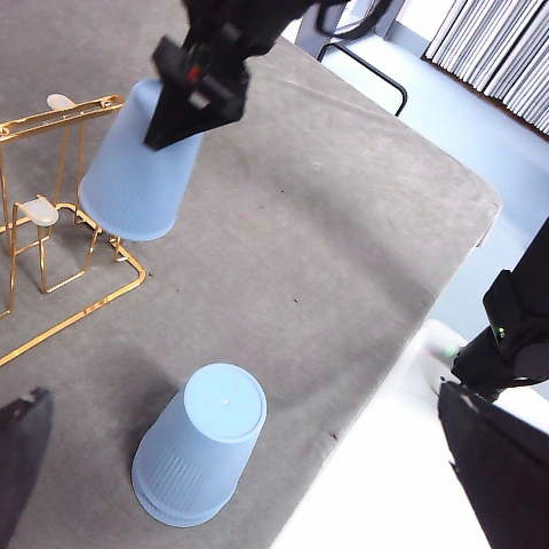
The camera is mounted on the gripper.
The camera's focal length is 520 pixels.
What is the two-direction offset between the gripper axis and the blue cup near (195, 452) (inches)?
The gripper should go 1.4 inches to the left and 6.1 inches down.
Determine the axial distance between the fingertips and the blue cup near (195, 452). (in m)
Looks like 0.171 meters.
